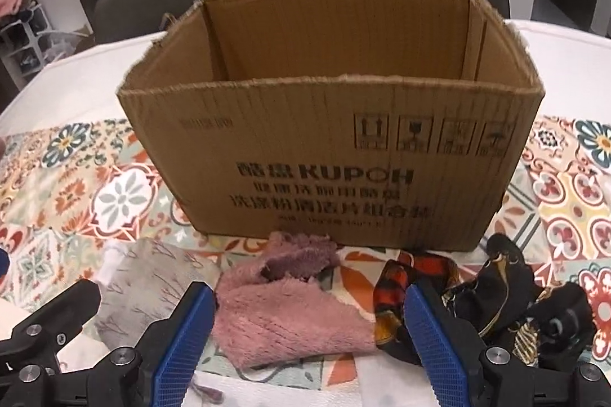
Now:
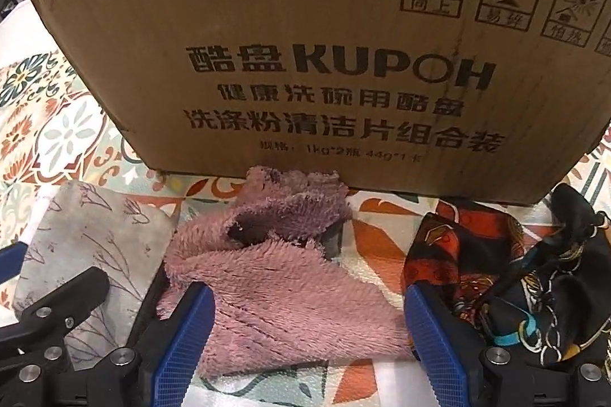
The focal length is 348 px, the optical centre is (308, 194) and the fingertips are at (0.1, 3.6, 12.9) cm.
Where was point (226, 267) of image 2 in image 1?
[259, 294]
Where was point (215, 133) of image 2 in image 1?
[249, 209]
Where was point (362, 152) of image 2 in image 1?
[343, 222]
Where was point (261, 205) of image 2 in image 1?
[281, 255]
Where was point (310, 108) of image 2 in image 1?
[309, 197]
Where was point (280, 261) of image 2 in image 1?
[292, 290]
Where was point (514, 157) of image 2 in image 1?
[444, 220]
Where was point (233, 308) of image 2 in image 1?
[262, 320]
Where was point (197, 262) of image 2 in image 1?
[239, 291]
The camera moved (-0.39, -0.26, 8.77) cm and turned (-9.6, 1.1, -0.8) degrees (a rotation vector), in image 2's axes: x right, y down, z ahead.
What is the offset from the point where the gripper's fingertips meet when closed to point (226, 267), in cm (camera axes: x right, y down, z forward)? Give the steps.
Match in image 1: (259, 294)
Lens distortion: small
Without the rotation = (259, 294) rotated by (9.6, -1.1, 0.8) degrees = (253, 233)
Disparity in y = 233 − 267 = -34 px
Pixels from centre = 233 − 194 = 39 px
Depth = (focal length × move down − pixels from centre × move ahead) ÷ disparity = (348 × (-0.26) − 39 × 8.77) ÷ (-34) = (-90.48 − 342.03) ÷ (-34) = -432.51 ÷ (-34) = 12.7 cm
Right of the camera ≈ -3.1 cm
Down from the camera ≈ 2.8 cm
Offset = (right, down, depth) − fingertips = (-3.1, 2.8, 12.7) − (0.1, 3.6, 12.9) = (-3.2, -0.8, -0.2) cm
Is that point where the fingertips would close? maybe
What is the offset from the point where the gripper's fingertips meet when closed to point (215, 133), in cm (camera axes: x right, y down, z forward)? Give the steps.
Match in image 1: (249, 209)
Lens distortion: too large to triangulate
Depth by eye ≈ 15.1 cm
Right of the camera ≈ -4.2 cm
Down from the camera ≈ -2.8 cm
Offset = (right, down, depth) − fingertips = (-4.2, -2.8, 15.1) − (0.1, 3.6, 12.9) = (-4.3, -6.4, 2.2) cm
Is that point where the fingertips would close? no
